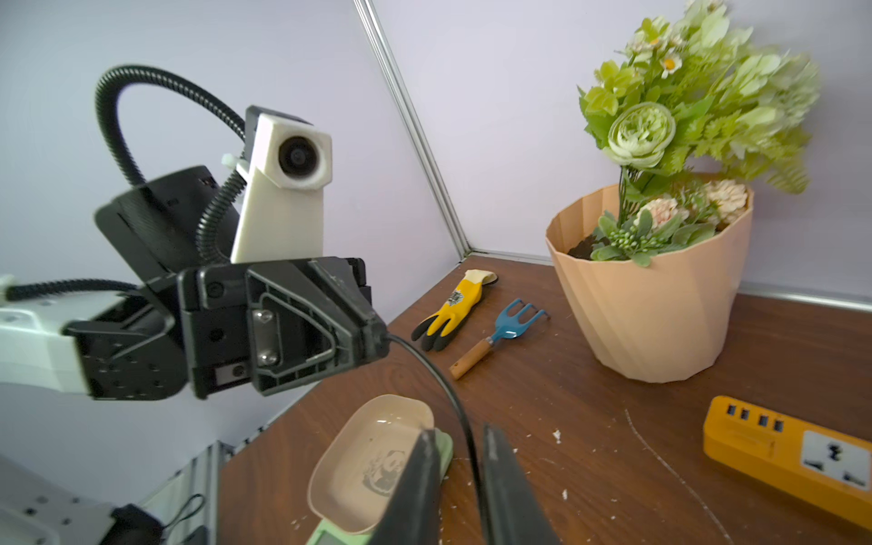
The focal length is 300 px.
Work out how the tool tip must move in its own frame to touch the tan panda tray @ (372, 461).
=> Left by 106 mm / down by 298 mm / forward by 194 mm.
